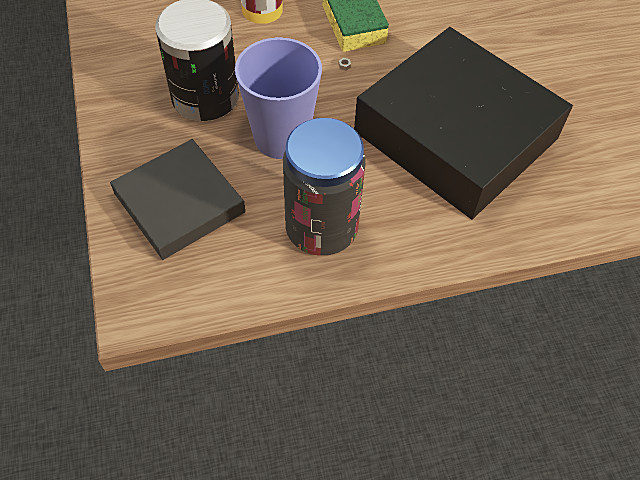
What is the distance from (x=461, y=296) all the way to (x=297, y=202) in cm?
103.8

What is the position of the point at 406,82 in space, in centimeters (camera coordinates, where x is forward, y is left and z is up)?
(74.8, -8.9, 16.2)

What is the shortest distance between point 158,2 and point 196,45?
23.2cm

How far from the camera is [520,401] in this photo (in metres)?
1.48

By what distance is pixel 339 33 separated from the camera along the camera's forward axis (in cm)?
83.7

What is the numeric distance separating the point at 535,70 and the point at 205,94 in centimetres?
38.0

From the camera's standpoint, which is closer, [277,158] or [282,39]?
[282,39]

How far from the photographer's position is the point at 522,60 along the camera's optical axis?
84.5 cm

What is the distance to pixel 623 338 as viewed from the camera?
155.5cm

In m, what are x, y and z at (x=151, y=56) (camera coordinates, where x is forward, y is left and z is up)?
(0.838, 0.195, 0.212)

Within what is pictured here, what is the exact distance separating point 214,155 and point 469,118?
0.27 meters

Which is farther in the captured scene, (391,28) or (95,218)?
(391,28)

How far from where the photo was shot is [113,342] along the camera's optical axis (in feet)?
2.13

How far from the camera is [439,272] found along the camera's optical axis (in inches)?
27.24

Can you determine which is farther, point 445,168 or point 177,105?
point 177,105

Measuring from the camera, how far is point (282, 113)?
0.69 meters

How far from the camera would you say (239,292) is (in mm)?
677
